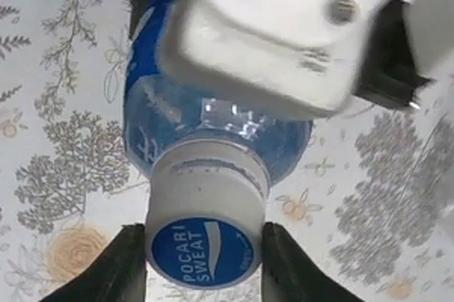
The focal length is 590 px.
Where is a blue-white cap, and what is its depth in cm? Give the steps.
Location: (208, 184)
Edge pixels: (198, 287), (214, 141)
Apparent size = sqrt((214 - 198)^2 + (287 - 141)^2) = 147 px
Real size: about 3.6 cm
Depth = focal length * real size / apparent size = 590 * 3.6 / 147 = 14.4 cm
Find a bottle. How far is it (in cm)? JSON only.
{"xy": [213, 154], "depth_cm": 14.6}
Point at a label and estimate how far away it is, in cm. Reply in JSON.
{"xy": [199, 252], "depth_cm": 13.9}
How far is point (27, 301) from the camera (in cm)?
37.0
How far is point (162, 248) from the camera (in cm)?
14.0
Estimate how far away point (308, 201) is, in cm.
40.2
